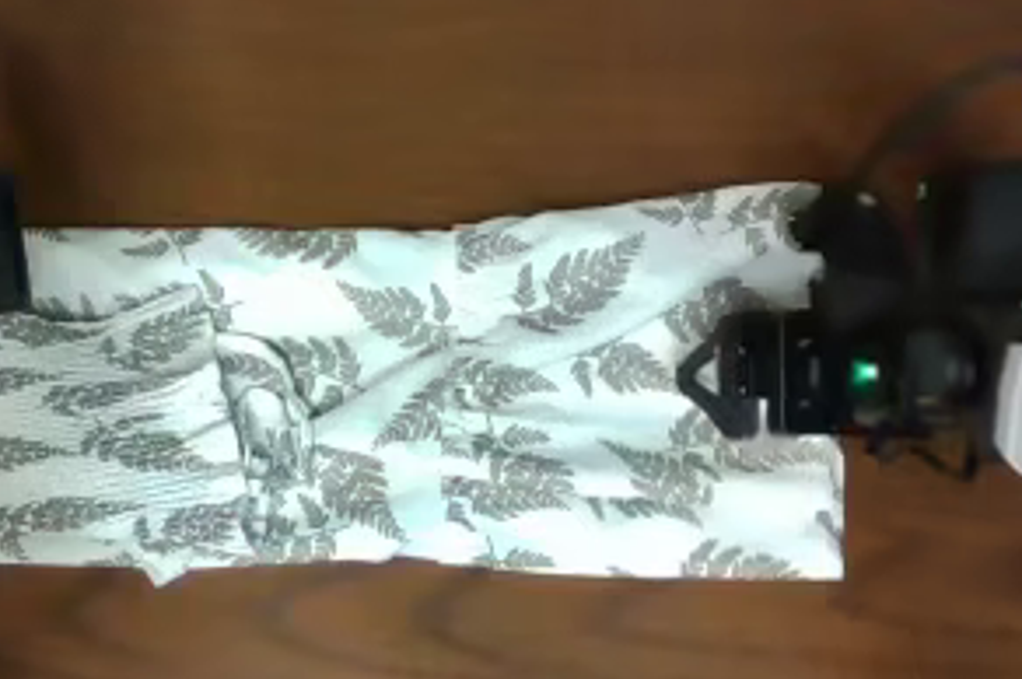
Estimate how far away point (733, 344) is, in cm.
83.9
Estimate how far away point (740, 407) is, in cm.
84.1
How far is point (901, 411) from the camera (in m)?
0.785
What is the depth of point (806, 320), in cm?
82.7
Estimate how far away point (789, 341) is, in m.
0.822
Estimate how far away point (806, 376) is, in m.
0.826
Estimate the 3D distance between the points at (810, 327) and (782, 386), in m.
0.035
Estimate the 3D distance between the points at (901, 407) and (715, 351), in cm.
11.8
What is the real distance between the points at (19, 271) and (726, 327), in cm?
36.8
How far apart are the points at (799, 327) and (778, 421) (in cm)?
5.0
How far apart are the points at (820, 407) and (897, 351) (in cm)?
5.4
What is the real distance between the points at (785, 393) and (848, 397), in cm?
3.1
